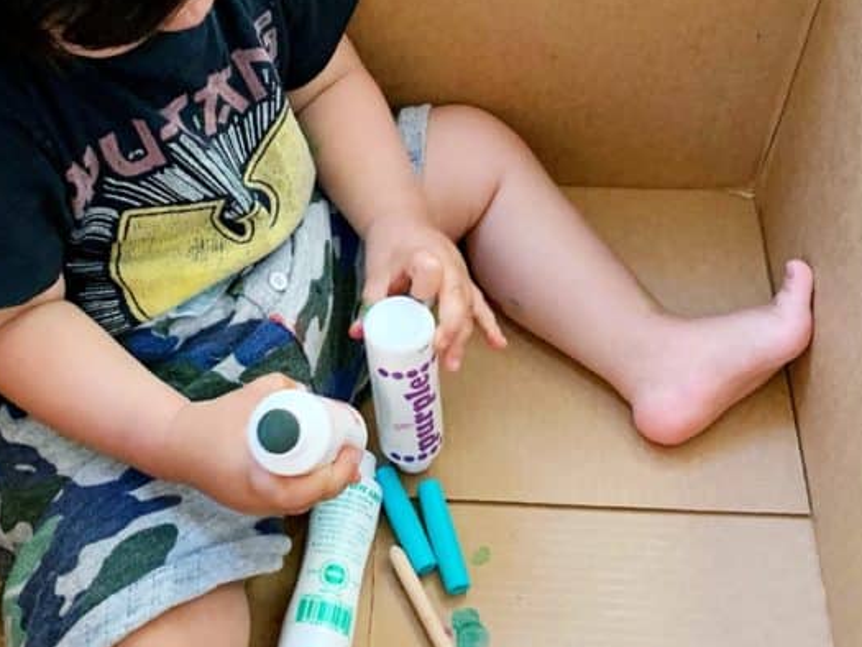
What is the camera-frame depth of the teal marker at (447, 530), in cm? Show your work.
Edges: (424, 478), (461, 595)
Physical size parallel to the image plane ~ 5.9 cm
Apparent size = sqrt((461 - 424)**2 + (595 - 478)**2) = 123 px
Focal length ~ 1500 px
Distance = focal length * physical size / apparent size = 1500 * 5.9 / 123 = 72.0 cm
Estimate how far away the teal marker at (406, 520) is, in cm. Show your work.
Edges: (379, 465), (427, 575)
Physical size parallel to the image plane ~ 5.8 cm
Apparent size = sqrt((427 - 379)**2 + (575 - 465)**2) = 120 px
Distance = focal length * physical size / apparent size = 1500 * 5.8 / 120 = 72.5 cm
